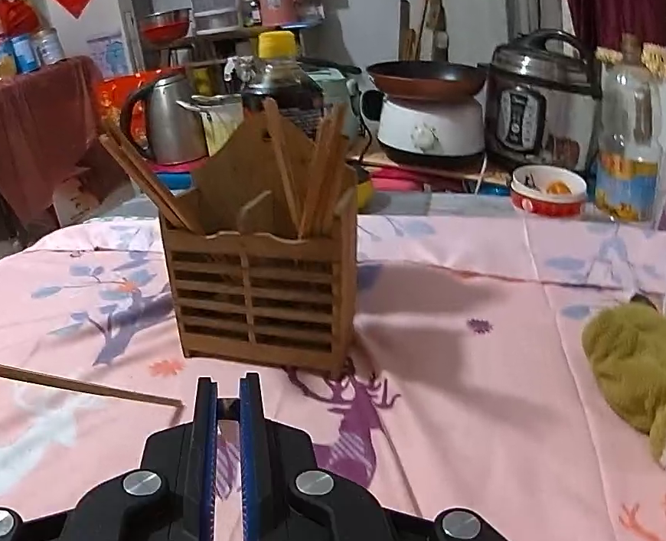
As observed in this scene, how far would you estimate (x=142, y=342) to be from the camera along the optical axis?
407mm

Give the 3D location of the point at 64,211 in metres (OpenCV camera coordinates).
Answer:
(-1.231, -0.281, 1.919)

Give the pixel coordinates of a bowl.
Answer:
(546,188)

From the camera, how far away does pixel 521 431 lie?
30.3cm

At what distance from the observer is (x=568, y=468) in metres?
0.27

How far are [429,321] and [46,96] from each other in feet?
6.38

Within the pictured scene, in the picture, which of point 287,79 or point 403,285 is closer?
point 287,79

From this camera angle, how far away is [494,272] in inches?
20.11

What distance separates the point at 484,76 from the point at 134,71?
2.02 metres

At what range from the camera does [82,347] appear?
39.5 centimetres

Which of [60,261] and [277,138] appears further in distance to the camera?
[60,261]

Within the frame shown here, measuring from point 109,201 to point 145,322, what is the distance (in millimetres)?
2007

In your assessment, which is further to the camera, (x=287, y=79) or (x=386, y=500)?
(x=287, y=79)

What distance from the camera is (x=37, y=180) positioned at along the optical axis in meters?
1.67

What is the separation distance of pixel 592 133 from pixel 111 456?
3.147 feet

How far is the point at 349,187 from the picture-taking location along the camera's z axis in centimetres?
36.4

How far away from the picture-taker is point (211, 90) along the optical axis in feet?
6.91

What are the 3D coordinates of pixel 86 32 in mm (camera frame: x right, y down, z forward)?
(-1290, -1337, 2091)
